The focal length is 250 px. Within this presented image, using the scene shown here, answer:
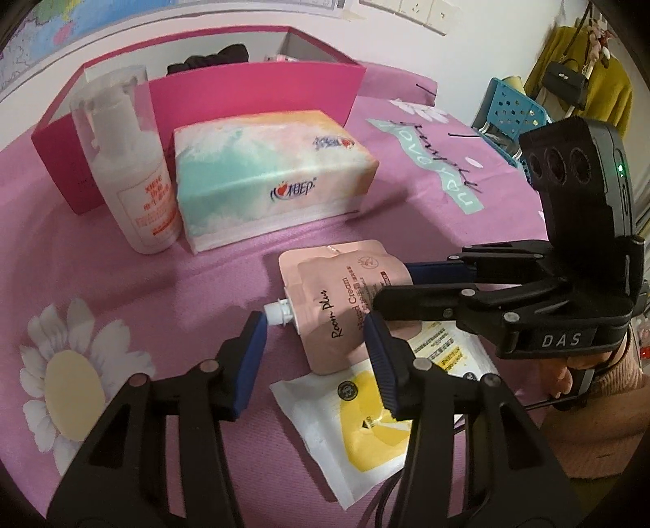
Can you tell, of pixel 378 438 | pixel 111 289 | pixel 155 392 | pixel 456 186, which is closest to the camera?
pixel 155 392

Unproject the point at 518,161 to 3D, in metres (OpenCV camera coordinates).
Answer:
(0.688, -0.314, 0.591)

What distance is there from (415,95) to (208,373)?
607 millimetres

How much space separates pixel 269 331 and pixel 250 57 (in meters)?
0.34

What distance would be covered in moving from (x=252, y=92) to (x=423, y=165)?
0.20 meters

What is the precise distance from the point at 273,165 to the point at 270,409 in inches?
5.04

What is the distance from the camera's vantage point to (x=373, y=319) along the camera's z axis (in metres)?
0.11

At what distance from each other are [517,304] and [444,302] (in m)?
0.04

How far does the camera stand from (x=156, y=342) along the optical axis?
11.4 centimetres

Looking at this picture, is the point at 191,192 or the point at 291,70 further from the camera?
the point at 291,70

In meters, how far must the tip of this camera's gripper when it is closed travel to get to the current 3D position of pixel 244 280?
0.05

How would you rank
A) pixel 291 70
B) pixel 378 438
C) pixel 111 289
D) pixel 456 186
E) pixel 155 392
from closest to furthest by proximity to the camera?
pixel 155 392 < pixel 378 438 < pixel 111 289 < pixel 291 70 < pixel 456 186

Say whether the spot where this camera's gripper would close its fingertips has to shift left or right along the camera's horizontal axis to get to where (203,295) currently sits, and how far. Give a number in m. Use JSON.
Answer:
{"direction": "left", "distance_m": 0.066}

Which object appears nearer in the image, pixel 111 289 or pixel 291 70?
pixel 111 289

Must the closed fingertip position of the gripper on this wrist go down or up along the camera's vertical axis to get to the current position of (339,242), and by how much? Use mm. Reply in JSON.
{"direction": "up", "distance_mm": 43}

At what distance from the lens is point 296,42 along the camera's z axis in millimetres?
237

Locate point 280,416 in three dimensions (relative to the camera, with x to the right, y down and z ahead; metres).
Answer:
(-0.018, 0.082, 0.107)

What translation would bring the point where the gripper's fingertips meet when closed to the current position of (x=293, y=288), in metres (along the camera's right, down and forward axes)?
(-0.011, -0.017, 0.002)

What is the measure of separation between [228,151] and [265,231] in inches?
2.23

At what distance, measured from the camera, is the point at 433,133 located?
32.5 cm

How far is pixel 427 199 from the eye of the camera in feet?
0.74

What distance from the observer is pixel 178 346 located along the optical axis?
0.12 metres

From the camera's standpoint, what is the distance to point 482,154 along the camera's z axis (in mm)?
339

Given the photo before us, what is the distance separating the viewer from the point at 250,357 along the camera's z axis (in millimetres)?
87

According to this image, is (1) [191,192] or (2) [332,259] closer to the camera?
(1) [191,192]

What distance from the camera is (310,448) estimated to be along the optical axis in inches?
3.65

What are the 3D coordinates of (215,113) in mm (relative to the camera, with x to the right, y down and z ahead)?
(-74, -105, 153)
